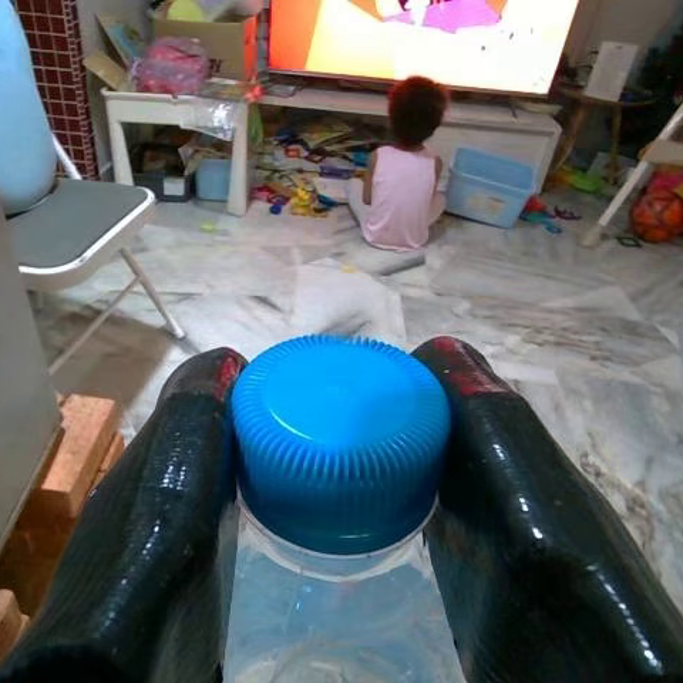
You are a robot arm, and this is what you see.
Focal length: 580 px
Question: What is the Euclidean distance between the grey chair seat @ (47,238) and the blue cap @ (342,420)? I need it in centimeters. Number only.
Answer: 107

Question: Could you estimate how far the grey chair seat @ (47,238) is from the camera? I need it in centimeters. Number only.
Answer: 104

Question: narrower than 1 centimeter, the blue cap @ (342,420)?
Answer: No.

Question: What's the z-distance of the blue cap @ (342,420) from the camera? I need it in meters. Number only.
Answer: 0.07

